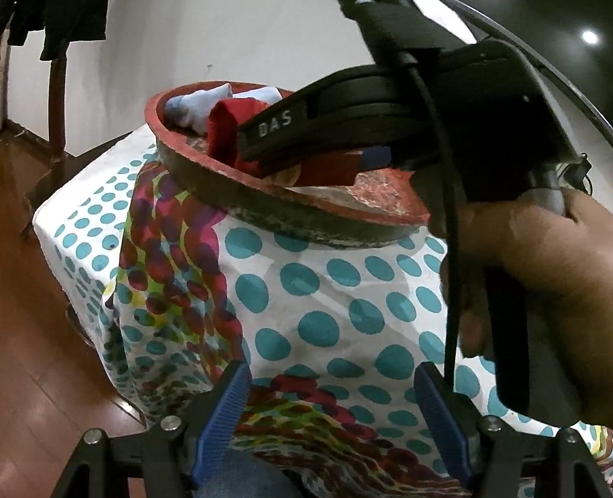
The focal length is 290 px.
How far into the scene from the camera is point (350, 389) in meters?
0.19

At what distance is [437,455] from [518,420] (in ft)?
0.28

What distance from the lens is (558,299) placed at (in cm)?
6.1

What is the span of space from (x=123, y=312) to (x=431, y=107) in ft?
1.00

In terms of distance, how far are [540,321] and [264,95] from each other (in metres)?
0.35

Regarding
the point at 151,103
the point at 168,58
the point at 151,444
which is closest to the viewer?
the point at 151,444

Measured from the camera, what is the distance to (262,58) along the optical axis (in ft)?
1.87

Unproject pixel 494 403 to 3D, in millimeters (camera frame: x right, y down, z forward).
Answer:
(131, 105, 151)

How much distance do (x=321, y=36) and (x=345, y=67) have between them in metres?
0.09

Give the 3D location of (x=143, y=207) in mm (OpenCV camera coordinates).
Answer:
(-131, -37, 208)

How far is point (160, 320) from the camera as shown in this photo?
261 millimetres

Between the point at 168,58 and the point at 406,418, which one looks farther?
the point at 168,58

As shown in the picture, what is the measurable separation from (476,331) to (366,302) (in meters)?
0.09

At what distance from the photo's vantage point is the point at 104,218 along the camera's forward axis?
1.122 ft

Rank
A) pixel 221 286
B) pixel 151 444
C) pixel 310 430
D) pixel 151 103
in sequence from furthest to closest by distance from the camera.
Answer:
pixel 310 430 → pixel 151 103 → pixel 221 286 → pixel 151 444

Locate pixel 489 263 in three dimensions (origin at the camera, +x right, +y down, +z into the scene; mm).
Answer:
(63, 3, 87)

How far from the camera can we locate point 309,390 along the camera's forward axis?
206mm

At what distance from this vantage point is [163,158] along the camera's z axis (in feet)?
0.68

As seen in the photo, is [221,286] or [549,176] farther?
[221,286]

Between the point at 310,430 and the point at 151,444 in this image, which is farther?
the point at 310,430

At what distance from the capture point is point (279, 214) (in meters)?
0.18

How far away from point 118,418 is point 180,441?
693 mm

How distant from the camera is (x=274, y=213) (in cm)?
18.4
